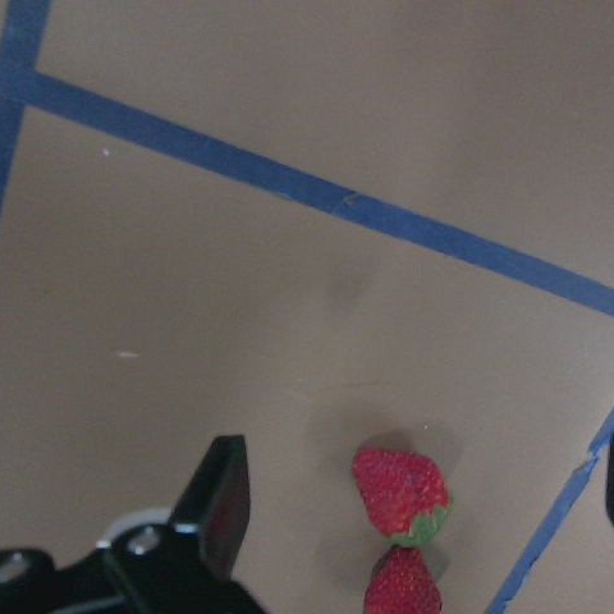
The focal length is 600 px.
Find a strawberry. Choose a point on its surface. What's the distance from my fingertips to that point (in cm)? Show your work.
Where the fingertips would meet: pixel (425, 450), depth ≈ 15.9 cm
Strawberry: pixel (407, 499), depth ≈ 20.6 cm
Forward = object depth - fingertip depth = 20.6 - 15.9 = 4.7 cm
Right of the fingertips ≈ -0.3 cm
Down from the fingertips ≈ 2.8 cm
Distance = √(forward² + right² + down²) = √(4.7² + (-0.3)² + 2.8²) = 5.5 cm
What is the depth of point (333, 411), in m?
0.220
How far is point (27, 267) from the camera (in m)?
0.182
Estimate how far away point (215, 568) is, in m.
0.113
